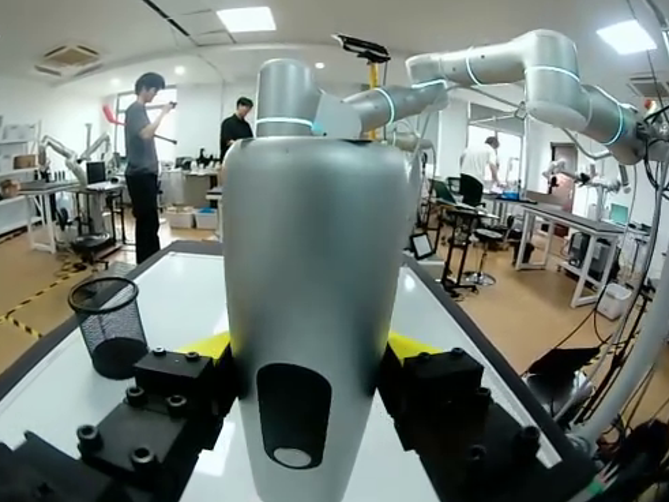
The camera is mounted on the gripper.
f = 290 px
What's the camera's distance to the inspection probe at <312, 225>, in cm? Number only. 6.9
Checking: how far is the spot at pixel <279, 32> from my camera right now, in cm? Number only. 278.2
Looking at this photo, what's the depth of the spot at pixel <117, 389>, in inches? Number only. 8.6
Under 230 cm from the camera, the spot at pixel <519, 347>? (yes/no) yes
